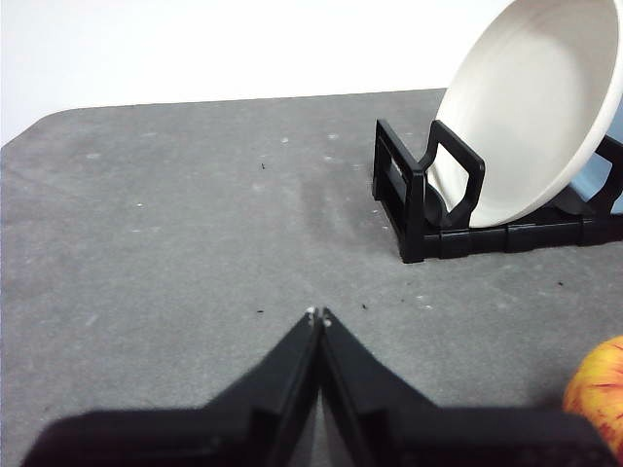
<question>Would the gripper still be short of the apple at (594, 394) after advancing 1 centimetre in the direction it points?</question>
<answer>Yes</answer>
<question>Left or right of the gripper: the apple at (594, 394)?</question>
<answer>Right</answer>
<question>Which way, up or down in its own camera frame, should the end effector shift to point directly at the apple at (594, 394)?</question>
<answer>Down</answer>
<question>Tell the distance of the fingers tips to the plate at (532, 96). Write numbers in words.</question>
<answer>Thirty-two centimetres</answer>
